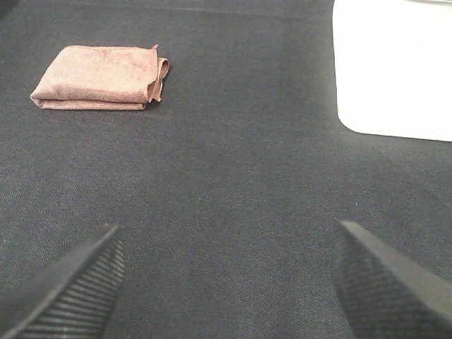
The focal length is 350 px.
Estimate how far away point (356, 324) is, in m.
0.104
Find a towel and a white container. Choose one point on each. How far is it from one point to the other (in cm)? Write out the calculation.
Towel: pixel (102, 77), depth ≈ 51.6 cm
White container: pixel (391, 67), depth ≈ 55.3 cm
Offset across the image ≈ 43.7 cm
Depth offset = 55.3 - 51.6 = 3.7 cm
Straight-line distance = sqrt(offset across the image^2 + depth offset^2) = sqrt(43.7^2 + 3.7^2) = 43.9 cm
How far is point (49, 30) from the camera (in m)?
0.644
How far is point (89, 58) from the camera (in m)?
0.546
